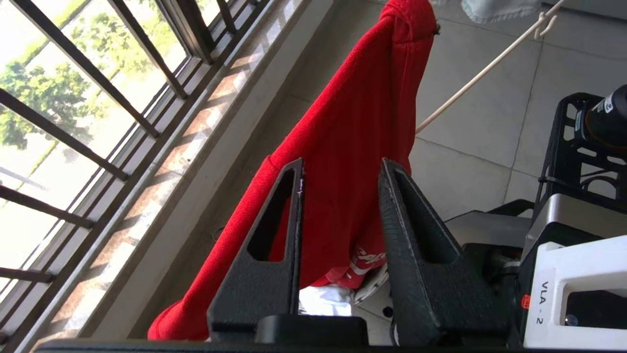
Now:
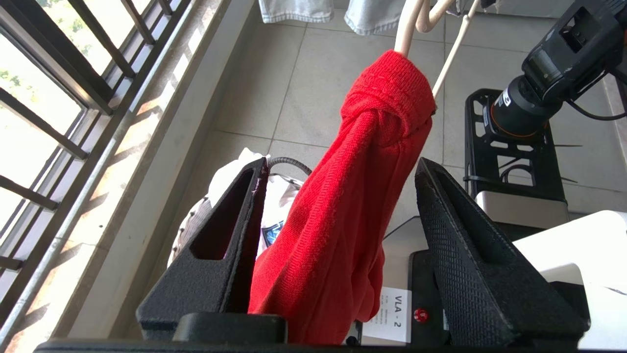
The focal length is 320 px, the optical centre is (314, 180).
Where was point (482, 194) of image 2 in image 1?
[556, 196]
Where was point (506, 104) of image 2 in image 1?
[607, 110]
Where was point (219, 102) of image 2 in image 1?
[300, 69]
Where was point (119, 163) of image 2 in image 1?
[210, 109]
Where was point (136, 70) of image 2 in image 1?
[237, 27]
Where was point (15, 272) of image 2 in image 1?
[122, 183]
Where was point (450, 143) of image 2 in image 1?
[525, 149]
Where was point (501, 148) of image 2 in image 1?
[589, 156]
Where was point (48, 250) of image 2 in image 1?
[145, 171]
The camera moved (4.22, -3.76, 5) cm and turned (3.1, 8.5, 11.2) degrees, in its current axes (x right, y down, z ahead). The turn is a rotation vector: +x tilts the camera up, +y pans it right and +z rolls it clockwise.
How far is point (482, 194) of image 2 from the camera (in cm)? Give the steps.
Same point in image 1: (556, 196)
Lens distortion: small
With the camera's turn undone = (556, 196) rotated by (-3.1, -8.5, -11.2) degrees = (489, 172)
Disparity in y = 172 - 194 = -22 px
Pixels from centre = 172 - 180 = -8 px
Depth = (focal length * move down - pixels from centre * move ahead) / disparity = (320 * (-3.76) - (-8) * 5) / (-22) = (-1203.2 - (-40)) / (-22) = -1163.2 / (-22) = 52.9 cm
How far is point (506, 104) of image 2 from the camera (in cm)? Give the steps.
Same point in image 1: (607, 110)
Lens distortion: small
With the camera's turn undone = (607, 110) rotated by (-3.1, -8.5, -11.2) degrees = (512, 90)
Disparity in y = 90 - 104 = -14 px
Pixels from centre = 90 - 180 = -90 px
Depth = (focal length * move down - pixels from centre * move ahead) / disparity = (320 * (-3.76) - (-90) * 5) / (-14) = (-1203.2 - (-450)) / (-14) = -753.2 / (-14) = 53.8 cm
